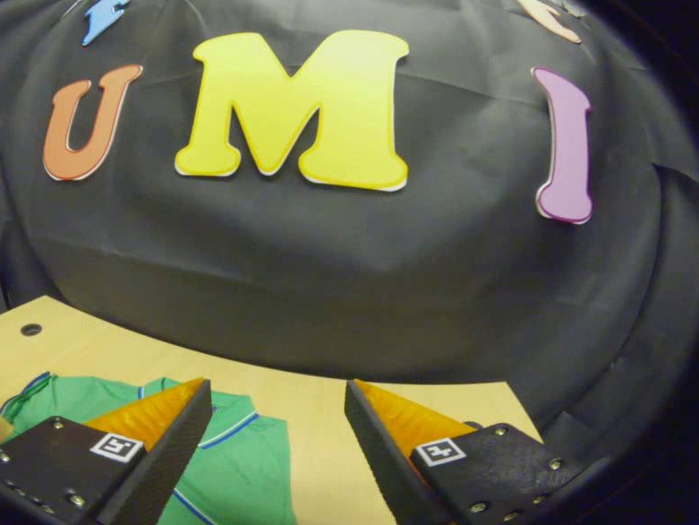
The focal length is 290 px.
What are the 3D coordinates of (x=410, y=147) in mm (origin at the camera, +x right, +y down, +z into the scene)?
(93, -180, 373)

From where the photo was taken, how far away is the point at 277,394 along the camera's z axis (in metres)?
0.391

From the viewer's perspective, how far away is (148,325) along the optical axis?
44.3 centimetres

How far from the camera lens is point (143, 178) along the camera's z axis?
0.373m

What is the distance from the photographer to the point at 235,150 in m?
0.371

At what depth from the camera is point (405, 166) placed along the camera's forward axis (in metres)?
0.379

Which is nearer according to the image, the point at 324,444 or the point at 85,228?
the point at 324,444

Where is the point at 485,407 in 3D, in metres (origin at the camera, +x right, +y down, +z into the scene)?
(0.257, 0.280, 0.405)

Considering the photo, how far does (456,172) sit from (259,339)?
42.3 cm

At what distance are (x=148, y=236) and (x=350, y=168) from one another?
0.349m

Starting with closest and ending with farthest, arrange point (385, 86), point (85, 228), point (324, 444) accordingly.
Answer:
point (324, 444) → point (385, 86) → point (85, 228)

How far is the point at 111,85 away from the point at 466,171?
0.692m

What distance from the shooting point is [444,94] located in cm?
35.1

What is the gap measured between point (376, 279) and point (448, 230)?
5.15 inches

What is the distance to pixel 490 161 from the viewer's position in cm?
37.1

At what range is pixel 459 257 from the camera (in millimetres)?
405

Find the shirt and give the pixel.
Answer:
[237, 483]

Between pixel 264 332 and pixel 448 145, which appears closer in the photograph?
pixel 448 145
